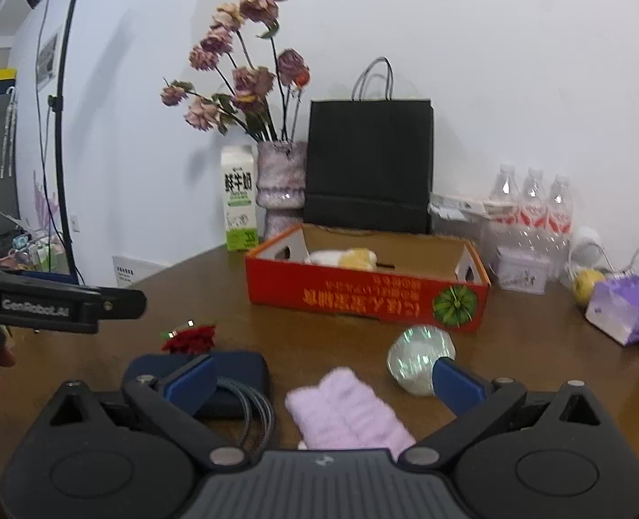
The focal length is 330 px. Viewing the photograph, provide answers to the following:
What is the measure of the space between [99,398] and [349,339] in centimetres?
33.8

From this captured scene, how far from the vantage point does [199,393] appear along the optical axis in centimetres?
11.0

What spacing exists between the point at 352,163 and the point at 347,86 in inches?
8.75

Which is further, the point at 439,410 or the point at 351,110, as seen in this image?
the point at 351,110

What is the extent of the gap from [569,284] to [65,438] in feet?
2.47

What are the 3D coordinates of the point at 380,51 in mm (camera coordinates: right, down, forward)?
(134, -474, 638)

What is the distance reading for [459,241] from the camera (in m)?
0.58

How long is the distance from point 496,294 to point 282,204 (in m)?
0.46

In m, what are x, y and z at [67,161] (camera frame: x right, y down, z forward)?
(-1.285, -0.523, 1.276)

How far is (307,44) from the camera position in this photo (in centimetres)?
69.6

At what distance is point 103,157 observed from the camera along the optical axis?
1129mm

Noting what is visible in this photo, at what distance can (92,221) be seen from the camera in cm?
127.2

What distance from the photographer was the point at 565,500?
32mm

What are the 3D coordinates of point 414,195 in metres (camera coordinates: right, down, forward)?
(0.175, -0.120, 0.593)

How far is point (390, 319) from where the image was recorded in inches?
16.60

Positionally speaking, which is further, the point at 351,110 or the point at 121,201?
the point at 121,201

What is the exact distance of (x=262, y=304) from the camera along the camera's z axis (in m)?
0.48

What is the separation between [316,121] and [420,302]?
0.43 metres

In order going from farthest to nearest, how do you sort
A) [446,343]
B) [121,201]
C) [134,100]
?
1. [121,201]
2. [134,100]
3. [446,343]

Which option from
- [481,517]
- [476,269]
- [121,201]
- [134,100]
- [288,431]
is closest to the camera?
[481,517]

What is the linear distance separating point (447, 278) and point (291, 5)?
773 mm

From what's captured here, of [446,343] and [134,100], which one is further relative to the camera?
[134,100]

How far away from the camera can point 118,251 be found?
4.027 ft
